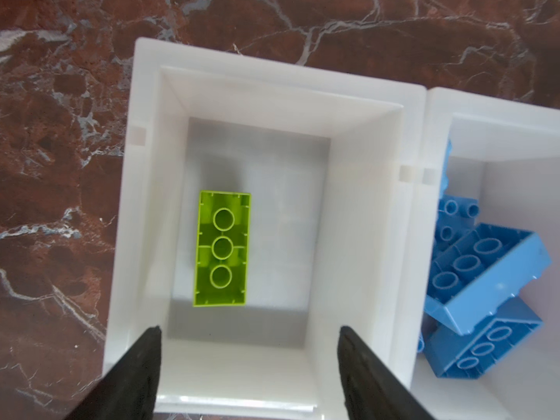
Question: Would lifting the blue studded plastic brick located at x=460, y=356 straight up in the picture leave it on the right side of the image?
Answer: Yes

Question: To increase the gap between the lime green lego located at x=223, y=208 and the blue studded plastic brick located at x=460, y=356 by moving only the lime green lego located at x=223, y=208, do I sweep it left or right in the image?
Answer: Left

